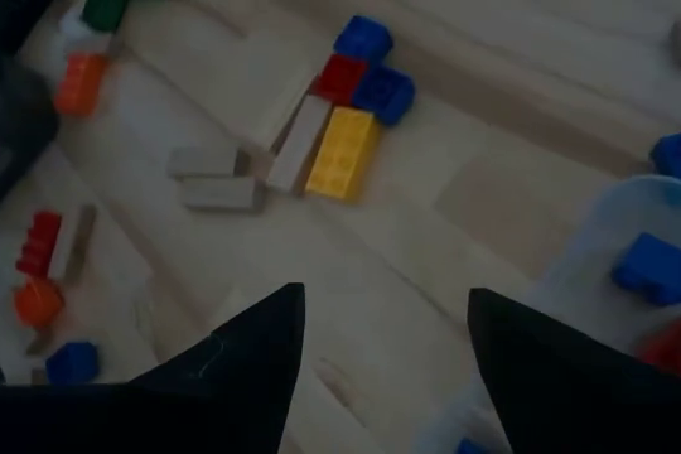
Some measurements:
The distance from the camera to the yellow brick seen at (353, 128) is 11.4 inches.
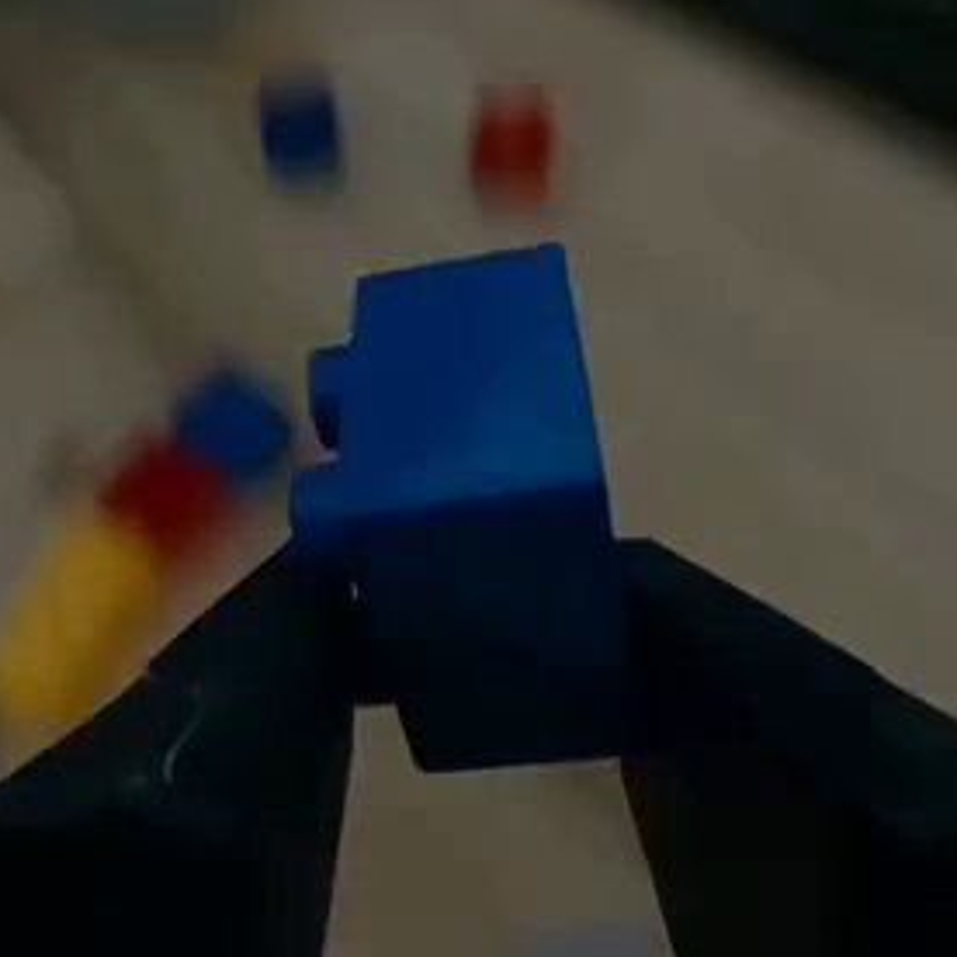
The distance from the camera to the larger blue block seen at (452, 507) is 3.3 inches.
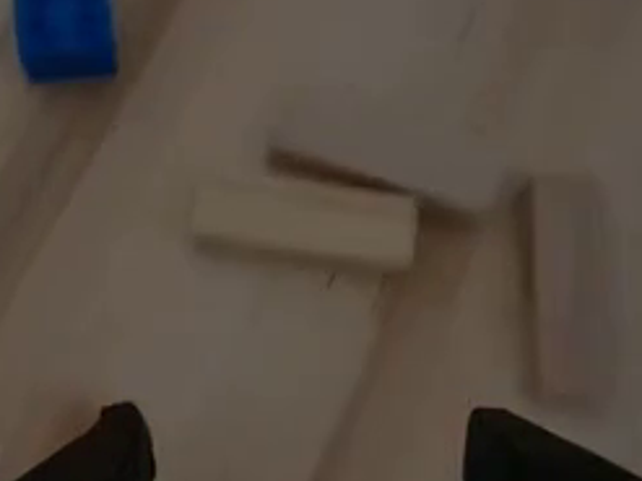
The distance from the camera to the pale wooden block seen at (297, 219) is 10.8 inches.
